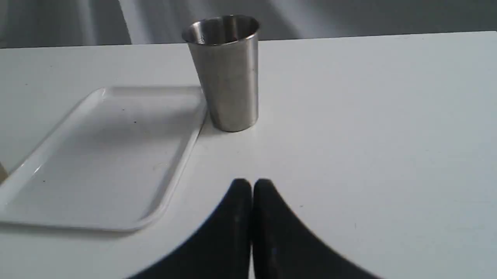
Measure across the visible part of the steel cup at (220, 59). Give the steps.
True size ≈ 14.1 cm
Edges: (220, 16), (220, 130)
Size in the image = 130 - 16 = 114 px
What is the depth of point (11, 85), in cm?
58.8
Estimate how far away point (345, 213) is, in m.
0.320
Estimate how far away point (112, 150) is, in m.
0.427
